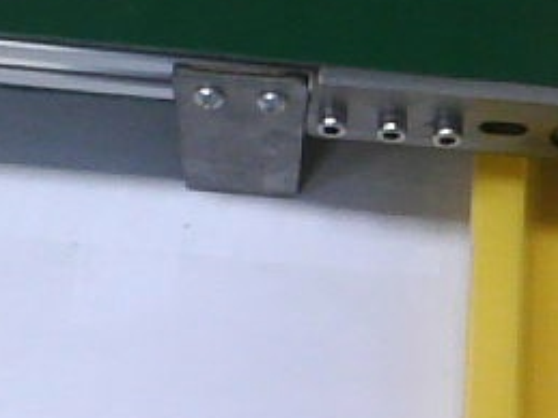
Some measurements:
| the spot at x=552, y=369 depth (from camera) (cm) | 30.0 |
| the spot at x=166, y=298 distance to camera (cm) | 30.5 |
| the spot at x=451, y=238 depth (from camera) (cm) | 31.6 |
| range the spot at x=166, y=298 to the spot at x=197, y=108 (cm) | 6.3 |
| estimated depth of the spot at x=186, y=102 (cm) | 26.8 |
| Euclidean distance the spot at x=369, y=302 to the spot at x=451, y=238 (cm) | 3.2 |
